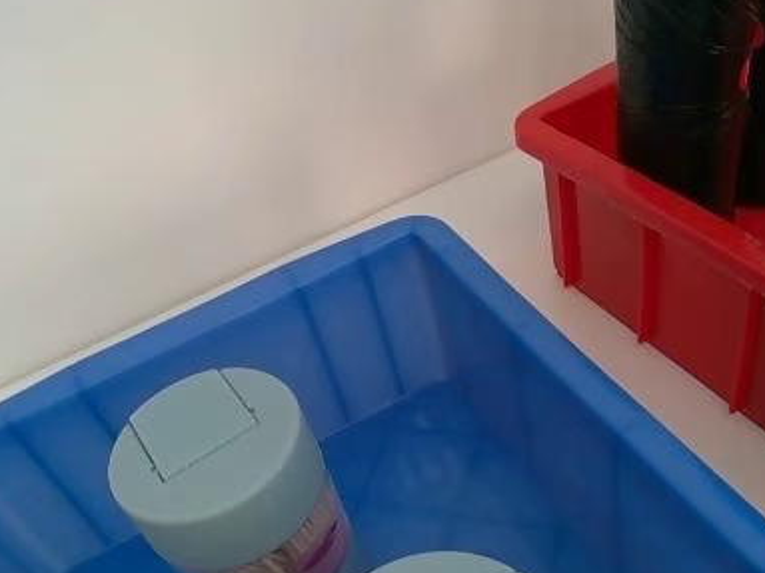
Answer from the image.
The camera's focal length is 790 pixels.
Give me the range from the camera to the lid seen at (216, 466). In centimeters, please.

18.1 cm.

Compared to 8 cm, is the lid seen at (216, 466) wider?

No.

